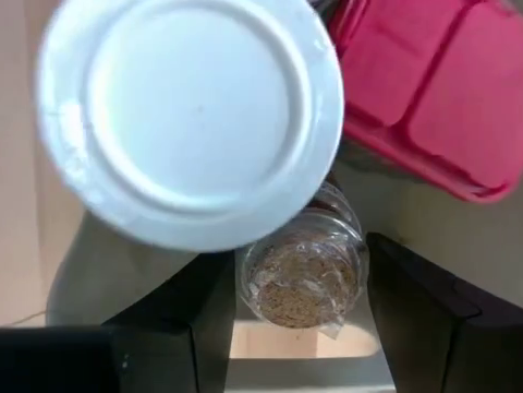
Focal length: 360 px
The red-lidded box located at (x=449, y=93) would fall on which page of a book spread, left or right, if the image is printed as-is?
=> right
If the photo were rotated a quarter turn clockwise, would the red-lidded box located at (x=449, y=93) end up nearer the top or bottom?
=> bottom
